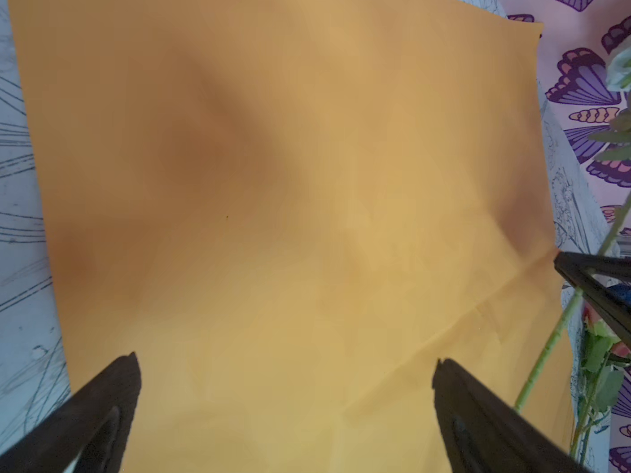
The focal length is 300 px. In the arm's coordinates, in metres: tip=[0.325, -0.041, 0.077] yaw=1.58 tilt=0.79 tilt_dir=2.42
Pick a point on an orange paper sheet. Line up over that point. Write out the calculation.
Orange paper sheet: at (284, 123)
Spot straight below the gripper: (205, 325)
Offset right in the image: about 0.046 m
Offset up in the image: about 0.105 m
Image right, in the arm's axes = (cos(yaw), sin(yaw)) = (cos(1.58), sin(1.58)) = (-0.009, 1.000)
Image up, in the arm's axes = (-sin(yaw), cos(yaw)) = (-1.000, -0.009)
Move = offset right * image right + offset up * image up = 0.046 * (-0.009, 1.000) + 0.105 * (-1.000, -0.009) = (-0.105, 0.045) m
Goal = tip + move = (0.325, -0.041) + (-0.105, 0.045) = (0.220, 0.004) m
Length of the move = sqrt((-0.105)^2 + 0.045^2) = 0.114 m
Already lined up (within 0.02 m)? 0.114 >= 0.02, so no
